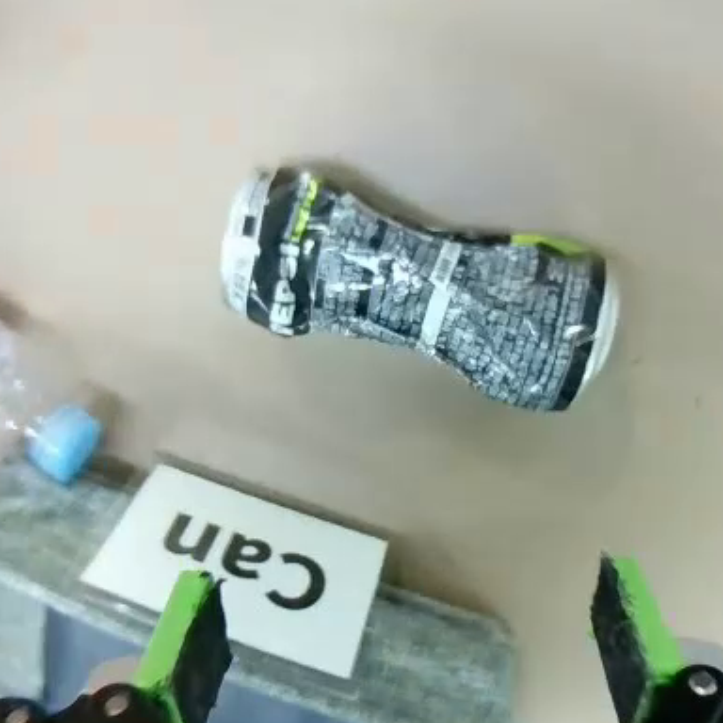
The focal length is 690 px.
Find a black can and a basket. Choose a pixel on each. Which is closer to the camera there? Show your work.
Black can: at (420, 317), depth ≈ 23.0 cm
Basket: at (439, 658), depth ≈ 26.8 cm
Depths: 23.0 < 26.8
Closer to the camera: black can
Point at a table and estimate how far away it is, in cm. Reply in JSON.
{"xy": [578, 87], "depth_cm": 23.5}
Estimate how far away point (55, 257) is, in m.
0.28
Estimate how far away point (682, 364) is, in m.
0.27
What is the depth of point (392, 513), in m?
0.30
